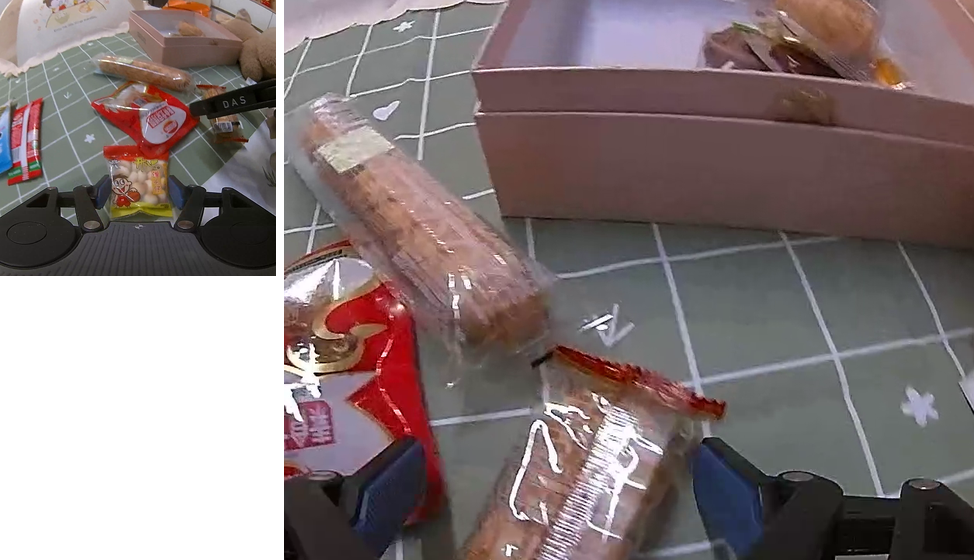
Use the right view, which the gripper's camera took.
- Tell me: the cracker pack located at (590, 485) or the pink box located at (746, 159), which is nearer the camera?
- That's the cracker pack.
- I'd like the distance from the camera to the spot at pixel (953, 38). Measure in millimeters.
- Maybe 216 mm.
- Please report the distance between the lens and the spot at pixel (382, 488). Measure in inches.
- Maybe 3.8 in.
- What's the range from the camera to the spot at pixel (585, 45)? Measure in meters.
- The depth is 0.297 m.
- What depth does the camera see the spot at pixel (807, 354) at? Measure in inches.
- Its depth is about 7.2 in.
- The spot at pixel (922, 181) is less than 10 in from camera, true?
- Yes.
